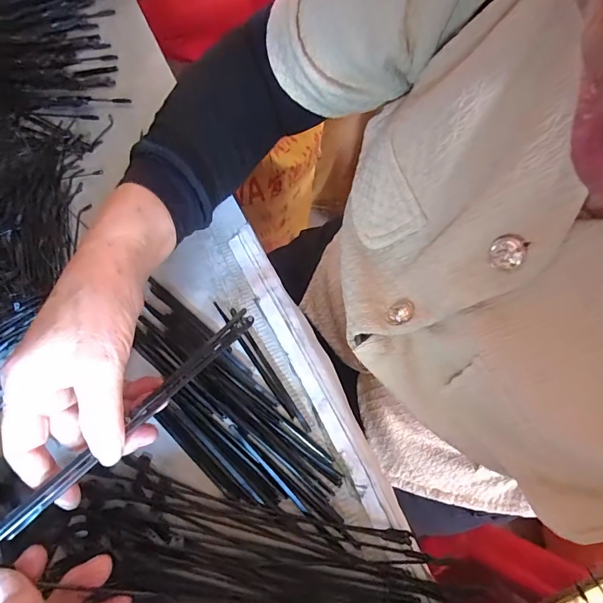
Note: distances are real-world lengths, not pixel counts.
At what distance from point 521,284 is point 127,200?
21.5 centimetres

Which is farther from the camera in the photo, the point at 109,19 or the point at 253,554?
the point at 109,19

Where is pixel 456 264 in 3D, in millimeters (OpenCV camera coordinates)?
(81, -19, 231)

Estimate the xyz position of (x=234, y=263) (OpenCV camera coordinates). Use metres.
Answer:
(-0.052, -0.028, 0.306)

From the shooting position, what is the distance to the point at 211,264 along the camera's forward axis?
306 mm

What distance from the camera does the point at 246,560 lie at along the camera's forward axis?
22.7 centimetres

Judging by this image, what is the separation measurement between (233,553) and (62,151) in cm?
33.5

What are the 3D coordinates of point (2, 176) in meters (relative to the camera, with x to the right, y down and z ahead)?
(-0.240, -0.100, 0.305)

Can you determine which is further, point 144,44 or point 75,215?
point 144,44

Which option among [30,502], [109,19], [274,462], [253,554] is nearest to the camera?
[30,502]

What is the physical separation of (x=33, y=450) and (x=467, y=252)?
247 millimetres

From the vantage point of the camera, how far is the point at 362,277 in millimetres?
289

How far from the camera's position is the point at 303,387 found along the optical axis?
0.274 m

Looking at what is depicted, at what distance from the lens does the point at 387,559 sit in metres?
0.234

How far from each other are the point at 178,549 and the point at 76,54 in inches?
16.98

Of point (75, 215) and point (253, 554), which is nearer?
point (253, 554)

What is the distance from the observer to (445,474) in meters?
0.352

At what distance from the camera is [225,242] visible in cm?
31.4

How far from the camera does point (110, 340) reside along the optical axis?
0.194 m

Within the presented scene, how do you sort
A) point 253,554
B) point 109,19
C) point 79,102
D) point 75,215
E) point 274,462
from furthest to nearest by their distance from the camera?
point 109,19 > point 79,102 > point 75,215 > point 274,462 > point 253,554

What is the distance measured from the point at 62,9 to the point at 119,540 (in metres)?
0.473

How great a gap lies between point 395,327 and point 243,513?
14.5cm

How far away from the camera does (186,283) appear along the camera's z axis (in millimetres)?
298
